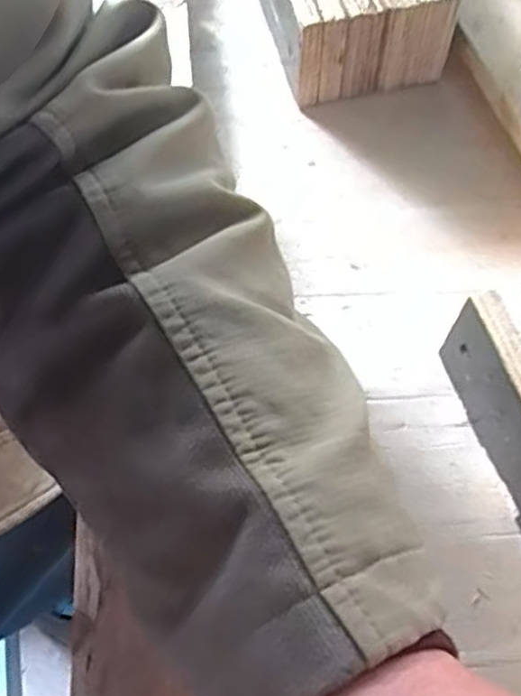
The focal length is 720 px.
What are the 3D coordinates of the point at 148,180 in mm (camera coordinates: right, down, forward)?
(-37, -55, 229)

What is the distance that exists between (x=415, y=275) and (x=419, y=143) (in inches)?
3.53

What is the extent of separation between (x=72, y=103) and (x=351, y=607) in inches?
6.71

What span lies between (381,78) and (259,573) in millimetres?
337

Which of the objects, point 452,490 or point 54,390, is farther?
point 452,490

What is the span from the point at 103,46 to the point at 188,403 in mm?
137

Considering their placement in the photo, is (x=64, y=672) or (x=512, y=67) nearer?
(x=512, y=67)

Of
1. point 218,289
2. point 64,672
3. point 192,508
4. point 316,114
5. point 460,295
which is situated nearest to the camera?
point 192,508

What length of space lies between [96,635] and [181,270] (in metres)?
0.150

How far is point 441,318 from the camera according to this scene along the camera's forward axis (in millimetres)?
377

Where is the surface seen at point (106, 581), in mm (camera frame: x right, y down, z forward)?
(-61, 92, 281)

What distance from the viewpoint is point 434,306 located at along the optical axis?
15.00 inches

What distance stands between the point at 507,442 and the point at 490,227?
0.450ft

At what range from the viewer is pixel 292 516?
0.183 metres

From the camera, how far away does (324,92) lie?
1.381 ft

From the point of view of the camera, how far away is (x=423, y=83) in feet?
1.443

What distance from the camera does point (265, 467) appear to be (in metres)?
0.193

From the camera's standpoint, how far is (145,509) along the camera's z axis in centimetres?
20.8

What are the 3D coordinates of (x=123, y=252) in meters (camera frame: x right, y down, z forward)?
(-0.045, -0.031, 0.231)

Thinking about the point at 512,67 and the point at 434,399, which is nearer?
the point at 434,399

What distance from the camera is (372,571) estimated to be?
183 millimetres

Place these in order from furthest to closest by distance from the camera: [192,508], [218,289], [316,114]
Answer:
[316,114] → [218,289] → [192,508]

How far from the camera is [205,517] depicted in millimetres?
192
